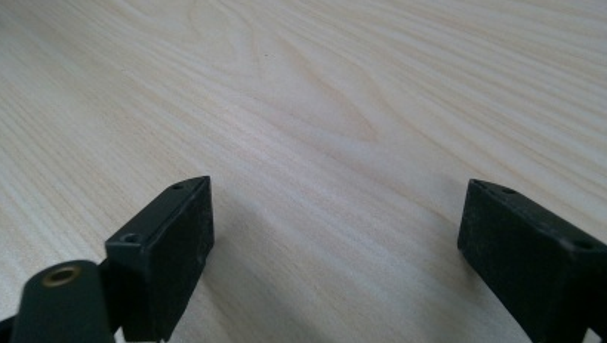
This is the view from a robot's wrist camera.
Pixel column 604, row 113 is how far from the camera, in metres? ~0.129 m
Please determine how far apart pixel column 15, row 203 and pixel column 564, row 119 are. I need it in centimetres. ~20.6 cm
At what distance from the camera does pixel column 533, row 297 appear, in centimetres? ~6.5 cm
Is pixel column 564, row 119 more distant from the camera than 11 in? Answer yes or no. No
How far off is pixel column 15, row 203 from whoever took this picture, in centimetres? ~11.0 cm
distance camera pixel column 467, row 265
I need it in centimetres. ~9.9 cm
